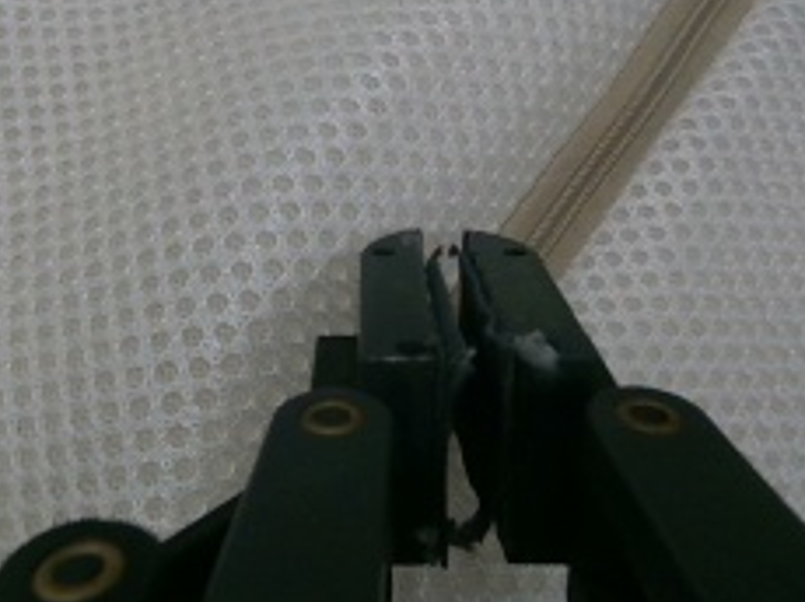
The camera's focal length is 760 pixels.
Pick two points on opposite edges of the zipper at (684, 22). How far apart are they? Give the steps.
Real size: about 1.4 cm
Edge pixels: (665, 8), (718, 48)
Apparent size = sqrt((718 - 665)^2 + (48 - 8)^2) = 66 px
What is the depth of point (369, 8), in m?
0.147
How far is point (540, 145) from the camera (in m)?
0.132
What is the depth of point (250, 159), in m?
0.131
